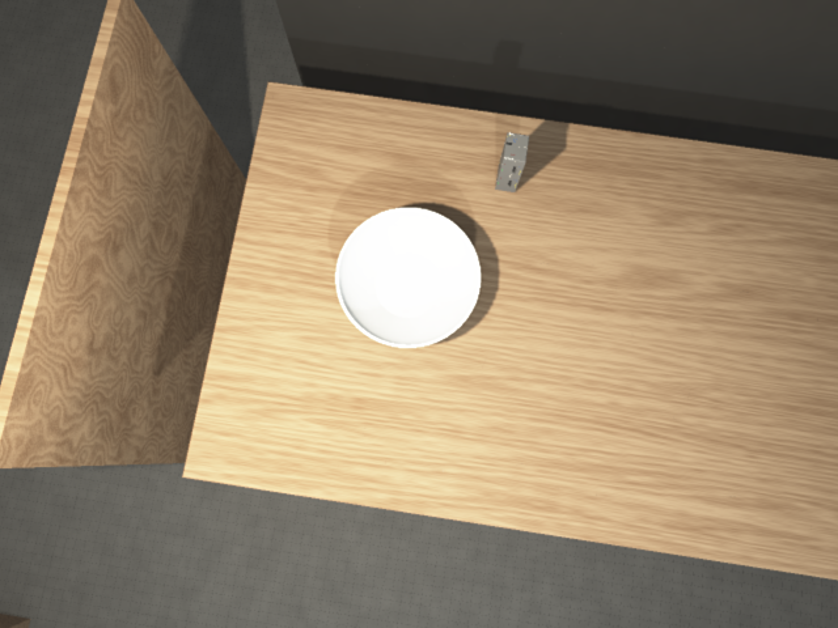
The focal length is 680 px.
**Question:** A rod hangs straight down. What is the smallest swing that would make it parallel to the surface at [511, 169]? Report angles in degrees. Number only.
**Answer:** 0

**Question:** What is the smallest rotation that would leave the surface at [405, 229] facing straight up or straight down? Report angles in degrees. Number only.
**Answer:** 43

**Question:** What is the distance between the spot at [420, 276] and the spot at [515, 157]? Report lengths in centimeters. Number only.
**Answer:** 25.9

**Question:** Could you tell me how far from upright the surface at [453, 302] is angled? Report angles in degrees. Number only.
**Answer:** 50

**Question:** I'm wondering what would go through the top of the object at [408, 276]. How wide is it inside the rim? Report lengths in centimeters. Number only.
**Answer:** 23.4

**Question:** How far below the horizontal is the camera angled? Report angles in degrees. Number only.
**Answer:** 78

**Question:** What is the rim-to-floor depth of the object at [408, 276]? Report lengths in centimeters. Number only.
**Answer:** 6.1

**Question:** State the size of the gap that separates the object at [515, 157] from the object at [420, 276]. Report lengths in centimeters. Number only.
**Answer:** 11.9

